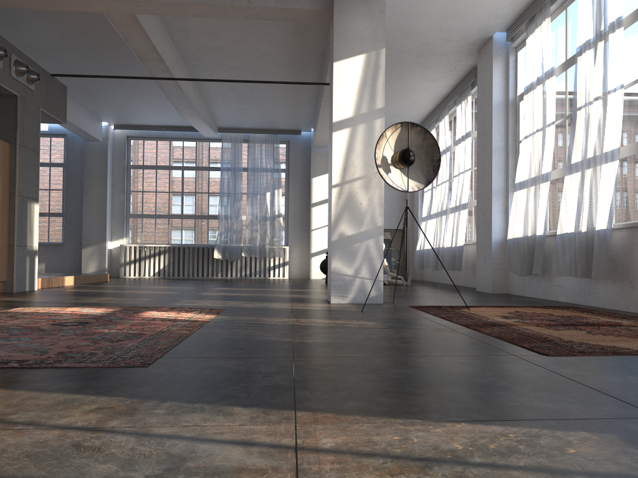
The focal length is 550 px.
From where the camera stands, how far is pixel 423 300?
6755 mm

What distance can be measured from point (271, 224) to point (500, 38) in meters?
7.79

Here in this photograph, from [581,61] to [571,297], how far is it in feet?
8.95

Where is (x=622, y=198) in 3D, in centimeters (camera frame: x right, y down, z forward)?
(289, -55, 570)

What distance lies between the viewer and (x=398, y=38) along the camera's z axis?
865 centimetres

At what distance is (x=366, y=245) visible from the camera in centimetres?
616

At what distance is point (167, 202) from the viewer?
14647mm

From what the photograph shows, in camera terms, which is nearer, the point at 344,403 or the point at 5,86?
the point at 344,403

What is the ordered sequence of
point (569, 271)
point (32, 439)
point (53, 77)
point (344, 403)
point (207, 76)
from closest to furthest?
point (32, 439)
point (344, 403)
point (569, 271)
point (53, 77)
point (207, 76)

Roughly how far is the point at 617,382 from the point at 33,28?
9.36 meters

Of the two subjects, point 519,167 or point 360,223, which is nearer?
point 360,223

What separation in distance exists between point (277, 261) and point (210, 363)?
39.8 feet

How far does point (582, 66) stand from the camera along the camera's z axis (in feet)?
20.4

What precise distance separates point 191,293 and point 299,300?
78.0 inches

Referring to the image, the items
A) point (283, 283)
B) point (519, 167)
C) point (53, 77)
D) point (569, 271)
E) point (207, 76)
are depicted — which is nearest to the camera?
point (569, 271)

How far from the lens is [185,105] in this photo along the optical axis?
1074 cm

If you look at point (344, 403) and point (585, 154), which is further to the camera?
point (585, 154)

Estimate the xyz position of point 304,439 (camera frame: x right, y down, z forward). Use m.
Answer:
(-0.10, 0.49, 1.43)

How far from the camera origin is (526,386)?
6.81 ft

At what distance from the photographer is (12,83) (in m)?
7.41

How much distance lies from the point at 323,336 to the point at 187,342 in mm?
817

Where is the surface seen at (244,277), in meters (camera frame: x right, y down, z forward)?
(-2.57, 0.71, 14.48)

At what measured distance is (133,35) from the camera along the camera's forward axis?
745 cm
